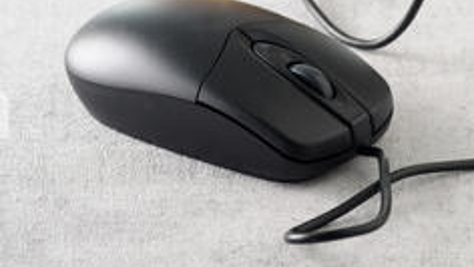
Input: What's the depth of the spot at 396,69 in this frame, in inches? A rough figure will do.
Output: 31 in.
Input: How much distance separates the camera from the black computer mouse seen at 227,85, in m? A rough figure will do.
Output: 0.73 m.
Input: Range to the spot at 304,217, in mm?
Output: 731 mm.
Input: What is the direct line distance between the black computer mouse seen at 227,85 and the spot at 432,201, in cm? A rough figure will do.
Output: 8 cm.
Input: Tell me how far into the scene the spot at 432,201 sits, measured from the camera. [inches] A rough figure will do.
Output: 29 in.
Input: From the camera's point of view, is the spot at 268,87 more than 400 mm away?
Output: Yes.
